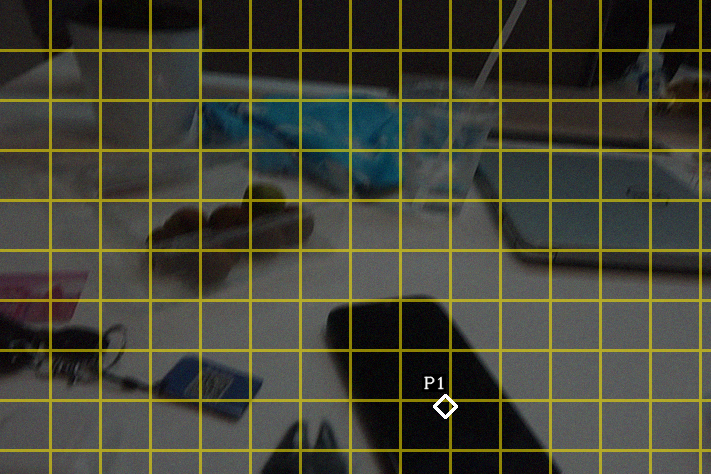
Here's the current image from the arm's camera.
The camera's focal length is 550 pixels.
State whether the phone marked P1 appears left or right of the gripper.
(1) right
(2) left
1
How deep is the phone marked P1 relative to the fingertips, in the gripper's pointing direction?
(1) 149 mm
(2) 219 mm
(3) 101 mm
1
